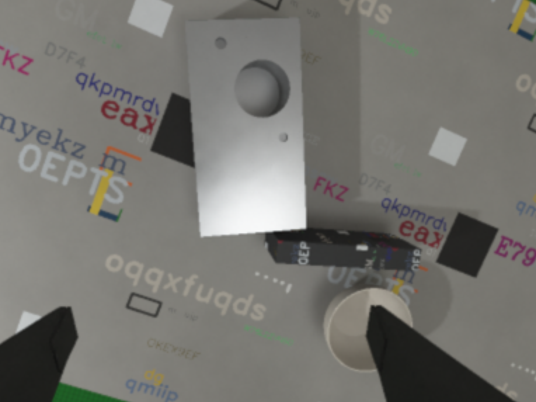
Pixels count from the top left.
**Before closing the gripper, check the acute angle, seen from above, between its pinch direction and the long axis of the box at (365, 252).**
Around 6 deg.

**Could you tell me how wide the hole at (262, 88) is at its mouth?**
Around 5 centimeters.

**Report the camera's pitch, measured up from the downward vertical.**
Around 14 deg.

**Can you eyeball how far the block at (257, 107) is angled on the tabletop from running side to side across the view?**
Around 87 deg.

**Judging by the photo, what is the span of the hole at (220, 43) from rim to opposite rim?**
Around 1 centimeter.

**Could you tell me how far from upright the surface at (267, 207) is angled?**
Around 90 deg.

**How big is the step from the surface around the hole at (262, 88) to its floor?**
Around 5 centimeters.

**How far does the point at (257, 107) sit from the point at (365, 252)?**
Around 17 centimeters.

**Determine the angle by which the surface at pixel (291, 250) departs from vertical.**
Around 90 deg.

